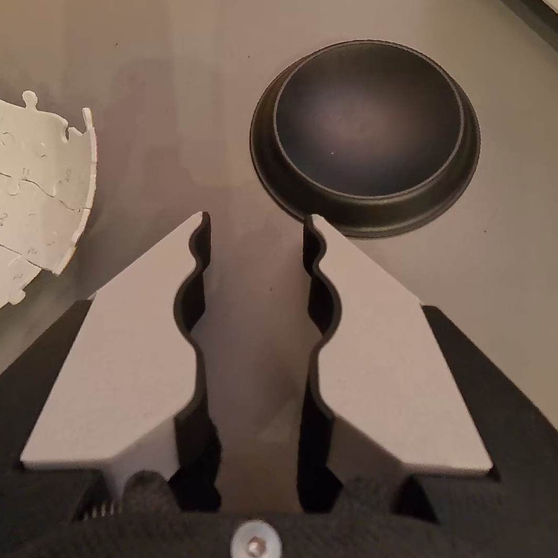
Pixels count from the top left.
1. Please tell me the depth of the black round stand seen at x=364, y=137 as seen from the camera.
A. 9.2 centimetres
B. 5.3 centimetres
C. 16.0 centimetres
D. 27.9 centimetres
C
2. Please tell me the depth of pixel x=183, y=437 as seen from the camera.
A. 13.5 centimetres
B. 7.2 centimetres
B
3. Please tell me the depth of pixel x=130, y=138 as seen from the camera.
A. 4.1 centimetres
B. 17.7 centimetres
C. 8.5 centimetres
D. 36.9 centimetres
B
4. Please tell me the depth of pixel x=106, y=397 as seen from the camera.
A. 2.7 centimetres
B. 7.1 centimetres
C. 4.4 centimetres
B
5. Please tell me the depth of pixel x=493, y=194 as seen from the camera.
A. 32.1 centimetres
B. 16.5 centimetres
B
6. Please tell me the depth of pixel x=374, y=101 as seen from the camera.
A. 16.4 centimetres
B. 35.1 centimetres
A
